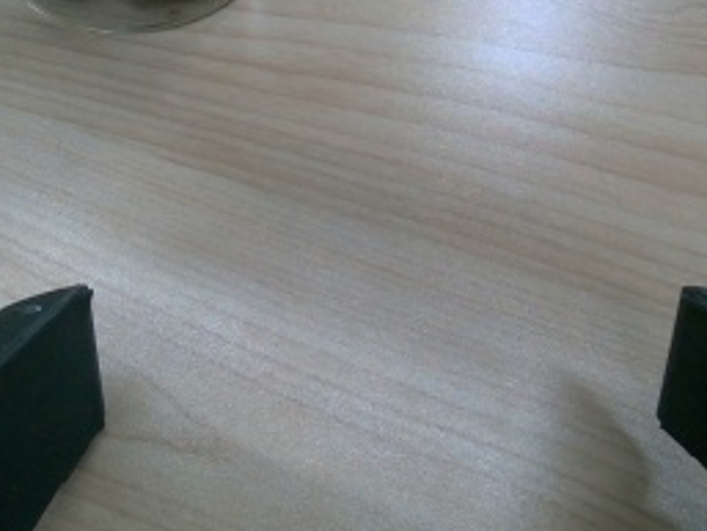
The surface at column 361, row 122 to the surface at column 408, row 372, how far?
5.8 centimeters

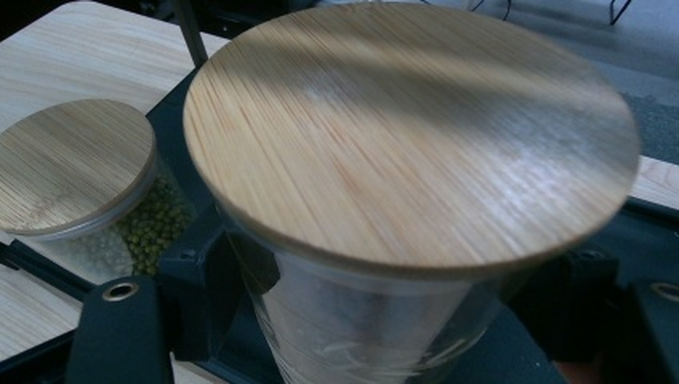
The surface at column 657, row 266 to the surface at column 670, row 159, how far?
127.2 centimeters

